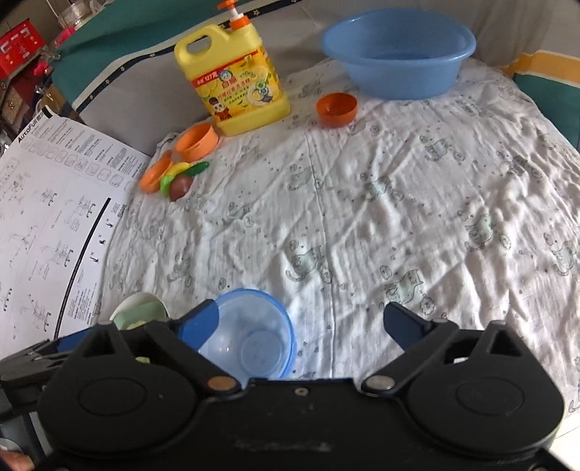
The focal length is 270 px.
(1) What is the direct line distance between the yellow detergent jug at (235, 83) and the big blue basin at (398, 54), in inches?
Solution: ~14in
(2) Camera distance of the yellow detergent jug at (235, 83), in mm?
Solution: 408mm from the camera.
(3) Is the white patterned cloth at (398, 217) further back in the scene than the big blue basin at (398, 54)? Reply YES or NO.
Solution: NO
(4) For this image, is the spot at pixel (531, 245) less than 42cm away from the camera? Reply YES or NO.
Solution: YES
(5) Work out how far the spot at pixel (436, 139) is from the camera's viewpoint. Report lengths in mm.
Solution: The depth is 317mm.
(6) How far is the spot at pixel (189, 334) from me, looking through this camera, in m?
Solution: Maybe 0.10m.
